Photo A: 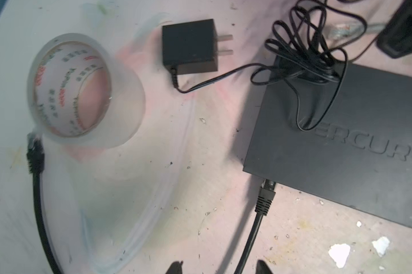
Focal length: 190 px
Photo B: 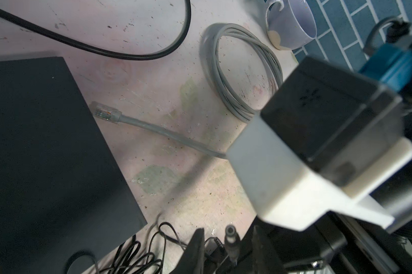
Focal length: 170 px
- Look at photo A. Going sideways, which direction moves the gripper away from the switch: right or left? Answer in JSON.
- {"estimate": "left"}
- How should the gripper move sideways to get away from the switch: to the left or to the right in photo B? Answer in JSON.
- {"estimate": "right"}
